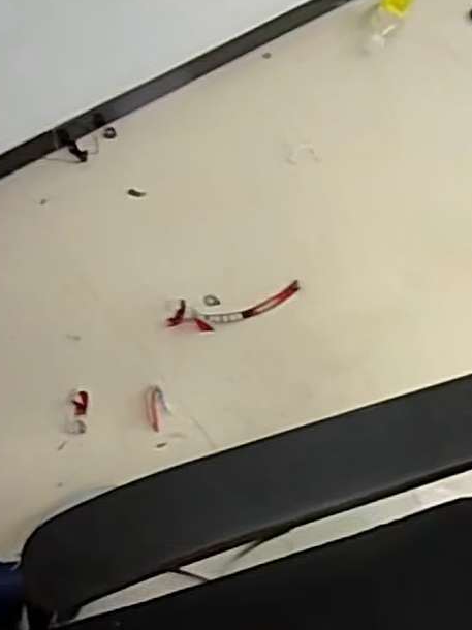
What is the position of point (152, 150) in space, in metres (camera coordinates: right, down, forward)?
(-0.136, -0.267, 1.260)

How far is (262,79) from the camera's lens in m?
1.344

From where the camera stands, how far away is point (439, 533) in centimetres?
58.0

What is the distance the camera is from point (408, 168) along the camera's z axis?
121.8 centimetres

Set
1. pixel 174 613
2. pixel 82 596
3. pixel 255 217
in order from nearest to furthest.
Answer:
pixel 82 596 → pixel 174 613 → pixel 255 217

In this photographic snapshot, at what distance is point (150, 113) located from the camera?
4.209ft

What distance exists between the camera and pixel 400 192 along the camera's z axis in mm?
1199

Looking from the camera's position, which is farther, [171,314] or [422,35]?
[422,35]

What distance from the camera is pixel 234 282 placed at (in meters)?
1.162

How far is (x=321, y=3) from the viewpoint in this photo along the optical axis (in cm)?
138.5

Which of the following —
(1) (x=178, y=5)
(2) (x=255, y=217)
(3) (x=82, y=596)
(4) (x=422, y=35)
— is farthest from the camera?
(4) (x=422, y=35)

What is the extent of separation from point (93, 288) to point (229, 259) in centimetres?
20.8

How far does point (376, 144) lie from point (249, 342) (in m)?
0.395

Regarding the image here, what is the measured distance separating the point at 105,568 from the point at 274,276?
32.30 inches

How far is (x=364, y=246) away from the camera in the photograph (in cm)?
116.9

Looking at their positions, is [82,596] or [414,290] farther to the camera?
[414,290]

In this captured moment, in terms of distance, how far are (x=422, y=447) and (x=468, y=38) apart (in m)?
1.205

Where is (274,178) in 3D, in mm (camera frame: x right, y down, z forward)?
(61, -219, 1248)

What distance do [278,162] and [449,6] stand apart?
483 millimetres

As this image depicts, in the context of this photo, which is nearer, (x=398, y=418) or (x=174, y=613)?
(x=398, y=418)

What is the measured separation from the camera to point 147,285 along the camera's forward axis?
45.40 inches

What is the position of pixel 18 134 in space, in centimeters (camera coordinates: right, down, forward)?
(-33.2, -27.5, 117.9)

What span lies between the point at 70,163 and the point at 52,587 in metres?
0.945
